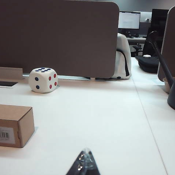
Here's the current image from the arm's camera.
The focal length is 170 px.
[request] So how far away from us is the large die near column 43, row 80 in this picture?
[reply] 611 mm
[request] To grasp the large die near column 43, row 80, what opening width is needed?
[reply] 109 mm
